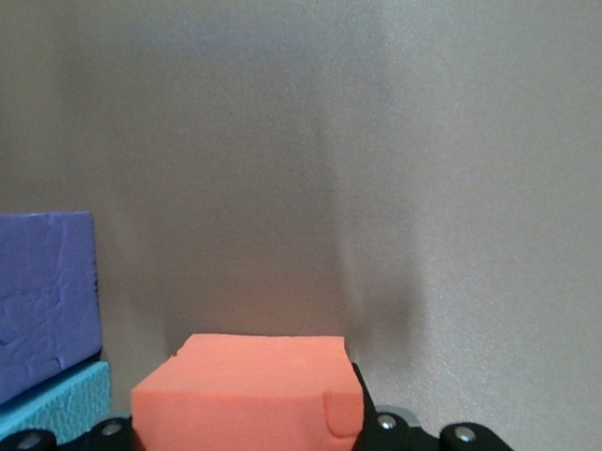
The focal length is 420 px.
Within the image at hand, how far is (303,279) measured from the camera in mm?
163

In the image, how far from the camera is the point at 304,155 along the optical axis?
162 mm

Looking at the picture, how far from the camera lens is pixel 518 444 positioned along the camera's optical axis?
0.15 metres

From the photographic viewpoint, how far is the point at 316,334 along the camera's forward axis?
162 mm

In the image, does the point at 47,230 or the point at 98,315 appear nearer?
the point at 47,230

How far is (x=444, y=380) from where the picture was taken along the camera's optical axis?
158 millimetres

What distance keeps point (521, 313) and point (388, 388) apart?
57 millimetres

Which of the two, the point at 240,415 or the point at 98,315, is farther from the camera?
the point at 98,315

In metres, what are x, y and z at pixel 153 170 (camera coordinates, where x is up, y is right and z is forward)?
(0.023, -0.061, 0.169)

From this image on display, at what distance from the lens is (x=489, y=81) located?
15.4 cm

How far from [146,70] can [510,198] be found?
15.0 centimetres

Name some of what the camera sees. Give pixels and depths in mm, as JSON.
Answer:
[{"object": "orange block", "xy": [246, 410], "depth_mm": 103}, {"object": "purple block", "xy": [15, 310], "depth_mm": 128}]

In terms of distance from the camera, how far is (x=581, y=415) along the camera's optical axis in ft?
0.50

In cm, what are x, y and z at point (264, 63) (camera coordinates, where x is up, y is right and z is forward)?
(6.3, -1.4, 16.3)

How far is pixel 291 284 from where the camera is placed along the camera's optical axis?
163mm

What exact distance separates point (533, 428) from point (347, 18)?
0.17 metres

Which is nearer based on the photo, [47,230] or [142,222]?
[47,230]

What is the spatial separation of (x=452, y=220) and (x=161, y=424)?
0.387ft
